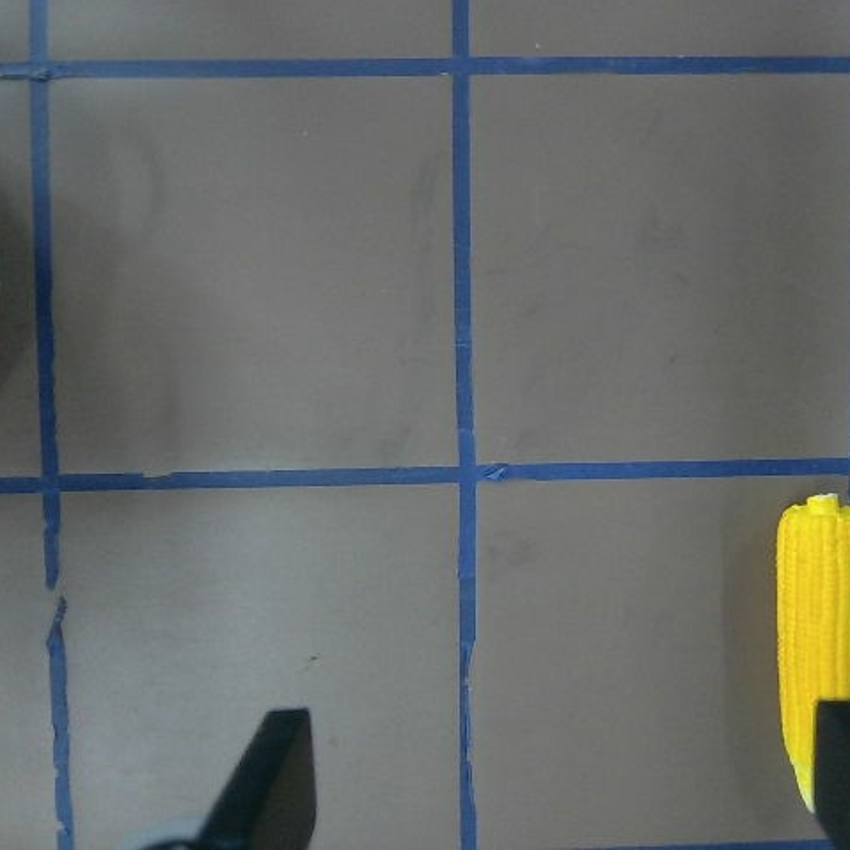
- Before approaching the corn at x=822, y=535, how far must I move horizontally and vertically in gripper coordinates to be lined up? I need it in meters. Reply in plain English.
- Go 0.165 m to the right and 0.033 m down.
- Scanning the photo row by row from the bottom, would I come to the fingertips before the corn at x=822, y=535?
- Yes.
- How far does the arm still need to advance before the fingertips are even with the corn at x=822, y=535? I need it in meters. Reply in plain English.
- 0.295 m along the approach axis.
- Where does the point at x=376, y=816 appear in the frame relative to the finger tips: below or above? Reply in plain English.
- In the frame, the point at x=376, y=816 is below the finger tips.
